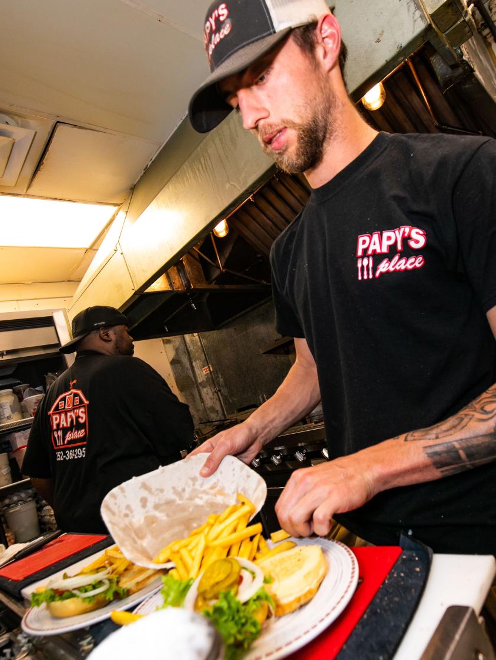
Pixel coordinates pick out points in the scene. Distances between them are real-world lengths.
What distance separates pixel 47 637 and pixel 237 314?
169 inches

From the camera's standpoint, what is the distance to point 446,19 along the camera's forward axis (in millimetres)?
1494

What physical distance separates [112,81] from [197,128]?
147cm

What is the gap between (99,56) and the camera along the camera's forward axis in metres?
2.21

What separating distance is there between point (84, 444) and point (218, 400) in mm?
3399

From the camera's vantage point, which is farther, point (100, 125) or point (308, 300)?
point (100, 125)

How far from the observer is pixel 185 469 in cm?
121

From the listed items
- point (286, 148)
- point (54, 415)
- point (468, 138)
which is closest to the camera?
point (468, 138)

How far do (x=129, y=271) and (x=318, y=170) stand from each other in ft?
8.27

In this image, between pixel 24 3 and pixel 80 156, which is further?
pixel 80 156

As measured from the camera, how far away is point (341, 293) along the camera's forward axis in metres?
1.17

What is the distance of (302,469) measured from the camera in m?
0.86

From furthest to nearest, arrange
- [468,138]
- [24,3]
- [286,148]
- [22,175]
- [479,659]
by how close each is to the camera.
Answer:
[22,175] → [24,3] → [286,148] → [468,138] → [479,659]

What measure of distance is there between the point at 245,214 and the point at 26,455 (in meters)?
2.43

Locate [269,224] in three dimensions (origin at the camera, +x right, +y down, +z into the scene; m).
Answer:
(0.18, -0.86, 3.28)

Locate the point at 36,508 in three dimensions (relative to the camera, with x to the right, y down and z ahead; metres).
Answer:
(-1.95, 1.65, 3.69)

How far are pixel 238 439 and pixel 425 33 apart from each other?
5.54ft

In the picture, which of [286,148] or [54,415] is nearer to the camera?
[286,148]

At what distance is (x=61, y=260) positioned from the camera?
4844 millimetres

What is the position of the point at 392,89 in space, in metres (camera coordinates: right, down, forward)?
(0.87, -1.45, 2.41)

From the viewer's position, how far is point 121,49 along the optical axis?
2206 millimetres

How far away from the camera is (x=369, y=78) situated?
1694 mm

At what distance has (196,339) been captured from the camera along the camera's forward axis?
593 centimetres
